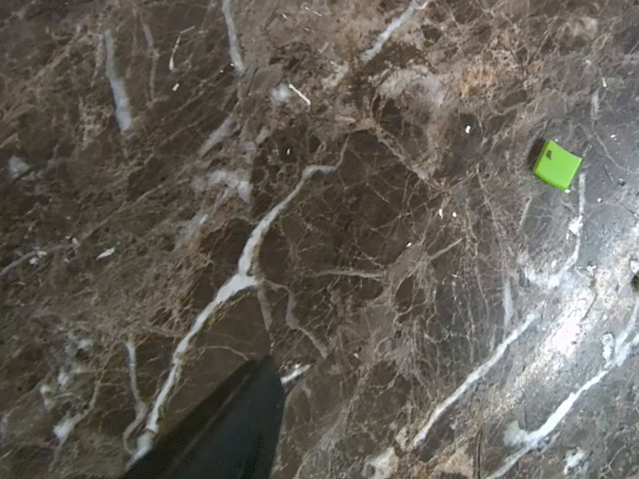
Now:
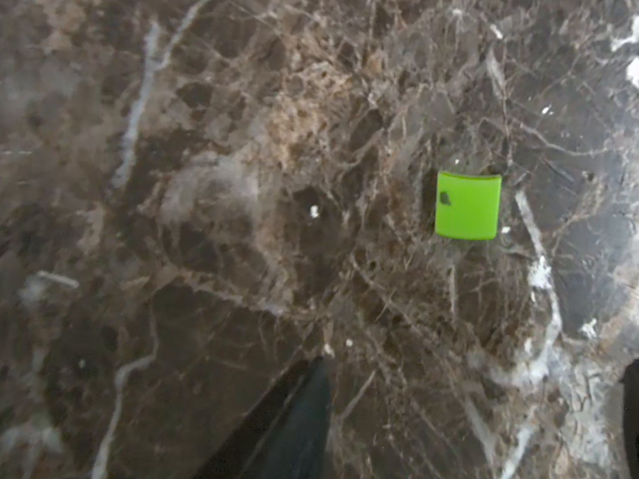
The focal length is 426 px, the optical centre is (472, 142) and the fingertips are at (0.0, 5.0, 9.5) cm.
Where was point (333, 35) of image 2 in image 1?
[519, 40]
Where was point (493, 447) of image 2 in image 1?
[510, 317]
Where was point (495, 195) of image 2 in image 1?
[575, 167]
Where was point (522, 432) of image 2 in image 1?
[530, 315]
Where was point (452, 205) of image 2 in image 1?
[551, 160]
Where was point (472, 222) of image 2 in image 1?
[558, 175]
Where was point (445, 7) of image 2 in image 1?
[583, 56]
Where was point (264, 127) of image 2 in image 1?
[461, 69]
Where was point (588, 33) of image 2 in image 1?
out of view
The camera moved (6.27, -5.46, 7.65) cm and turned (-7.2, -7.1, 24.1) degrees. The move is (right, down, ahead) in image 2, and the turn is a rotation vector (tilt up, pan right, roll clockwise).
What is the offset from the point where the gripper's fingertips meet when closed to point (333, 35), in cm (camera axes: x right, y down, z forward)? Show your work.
Match in image 1: (519, 40)
Lens distortion: small
With the camera's turn undone = (519, 40) rotated by (7.2, 7.1, -24.1) degrees = (515, -42)
Disparity in x = 515 - 333 = 182 px
Pixels from centre = 515 - 472 = 43 px
Depth = (focal length * move right - pixels from centre * move ahead) / disparity = (426 * 6.27 - 43 * 7.65) / 182 = (2671.02 - 328.95) / 182 = 2342.07 / 182 = 12.9 cm
Right of the camera: about -4.2 cm
Down from the camera: about -3.0 cm
From the fingertips = (right, down, depth) - fingertips = (-4.2, -3.0, 12.9) - (0.0, 5.0, 9.5) = (-4.2, -8.0, 3.4) cm
Between the fingers? no
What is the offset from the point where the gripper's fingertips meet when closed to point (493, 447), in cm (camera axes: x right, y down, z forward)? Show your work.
Match in image 1: (510, 317)
Lens distortion: small
With the camera's turn undone = (510, 317) rotated by (7.2, 7.1, -24.1) degrees = (617, 222)
Disparity in y = 222 - 447 = -225 px
Pixels from centre = 222 - 142 = 80 px
Depth = (focal length * move down - pixels from centre * move ahead) / disparity = (426 * (-5.46) - 80 * 7.65) / (-225) = (-2325.96 - 612) / (-225) = -2937.96 / (-225) = 13.1 cm
Right of the camera: about 0.7 cm
Down from the camera: about 8.8 cm
From the fingertips = (right, down, depth) - fingertips = (0.7, 8.8, 13.1) - (0.0, 5.0, 9.5) = (0.7, 3.8, 3.6) cm
Between the fingers? no
